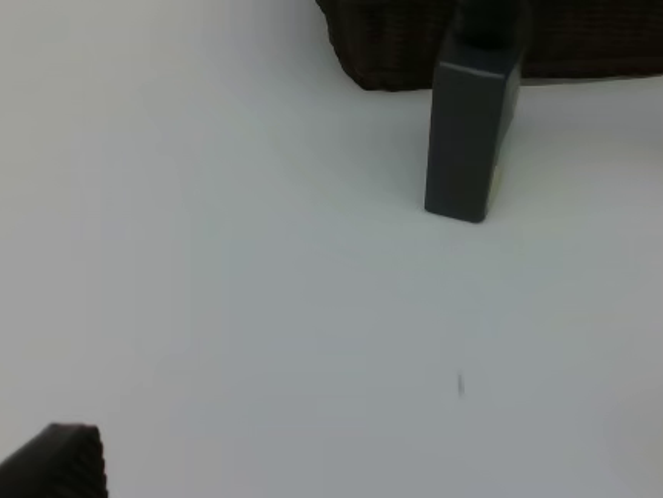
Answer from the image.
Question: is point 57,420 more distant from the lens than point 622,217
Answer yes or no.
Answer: no

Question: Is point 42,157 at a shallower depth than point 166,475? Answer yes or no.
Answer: no

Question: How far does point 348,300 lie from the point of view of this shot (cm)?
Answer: approx. 45.5 cm

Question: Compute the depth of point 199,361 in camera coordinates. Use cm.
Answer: approx. 43.5 cm

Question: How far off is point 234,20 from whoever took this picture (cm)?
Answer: approx. 58.7 cm

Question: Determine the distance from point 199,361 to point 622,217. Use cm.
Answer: approx. 22.9 cm

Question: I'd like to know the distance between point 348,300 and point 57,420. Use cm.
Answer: approx. 14.1 cm

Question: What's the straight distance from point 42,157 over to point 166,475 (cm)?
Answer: approx. 20.5 cm

